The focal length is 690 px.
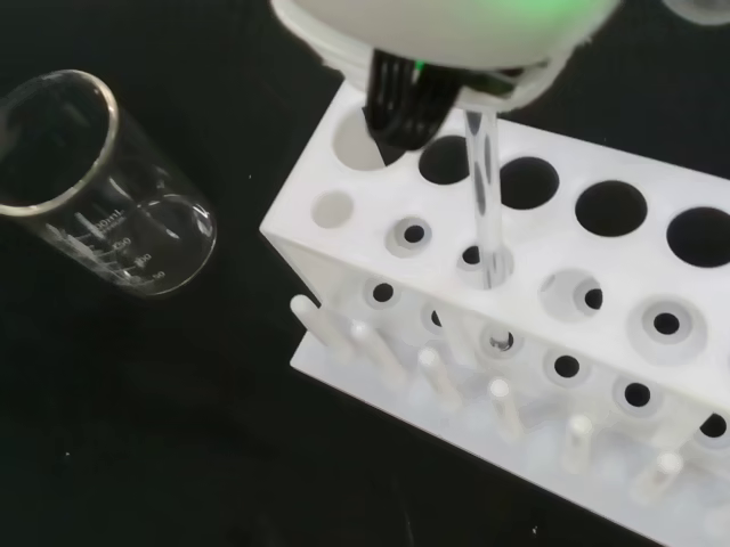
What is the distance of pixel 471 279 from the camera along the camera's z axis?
22.7 cm

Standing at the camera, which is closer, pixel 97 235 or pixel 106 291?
pixel 97 235

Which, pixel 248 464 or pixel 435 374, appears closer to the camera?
pixel 435 374

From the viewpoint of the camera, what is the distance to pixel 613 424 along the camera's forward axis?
278mm

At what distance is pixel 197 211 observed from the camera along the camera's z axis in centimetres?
35.1

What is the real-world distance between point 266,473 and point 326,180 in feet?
0.45

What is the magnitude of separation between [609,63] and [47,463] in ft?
1.11

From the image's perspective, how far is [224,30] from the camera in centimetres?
42.6

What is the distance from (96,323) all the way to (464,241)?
0.22 meters

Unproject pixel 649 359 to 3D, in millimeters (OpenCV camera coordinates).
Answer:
(83, 25, 207)

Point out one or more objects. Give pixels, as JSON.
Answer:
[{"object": "glass rod", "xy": [484, 210]}]

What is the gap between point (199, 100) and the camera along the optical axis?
0.41 m

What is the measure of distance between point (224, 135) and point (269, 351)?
0.442 ft

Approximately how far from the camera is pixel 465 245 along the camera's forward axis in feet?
0.76

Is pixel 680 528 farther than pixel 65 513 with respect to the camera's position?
No

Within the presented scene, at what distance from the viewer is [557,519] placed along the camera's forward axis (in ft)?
0.90

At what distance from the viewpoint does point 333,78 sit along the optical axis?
0.39 m

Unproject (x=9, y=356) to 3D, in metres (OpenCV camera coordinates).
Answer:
(-0.187, 0.043, 0.366)
